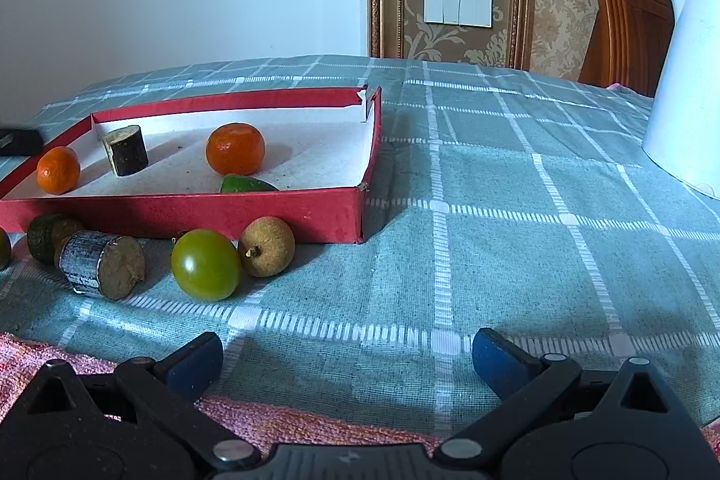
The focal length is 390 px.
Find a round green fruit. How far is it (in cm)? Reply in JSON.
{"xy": [203, 259], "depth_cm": 16.2}
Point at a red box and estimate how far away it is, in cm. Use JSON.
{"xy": [321, 135], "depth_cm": 32.9}
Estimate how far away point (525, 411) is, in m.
0.065
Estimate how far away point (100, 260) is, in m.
0.162
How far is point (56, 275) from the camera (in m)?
0.189
